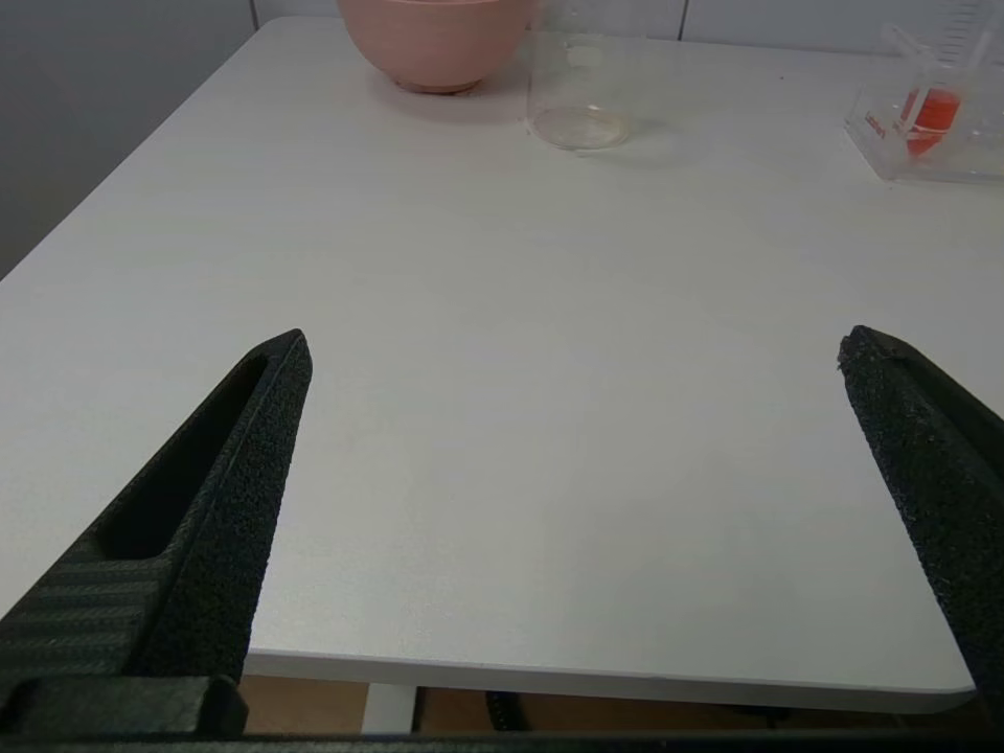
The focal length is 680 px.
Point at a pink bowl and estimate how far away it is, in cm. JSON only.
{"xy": [436, 43], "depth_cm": 45.8}
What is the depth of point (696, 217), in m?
0.40
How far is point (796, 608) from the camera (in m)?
0.23
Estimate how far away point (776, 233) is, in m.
0.39
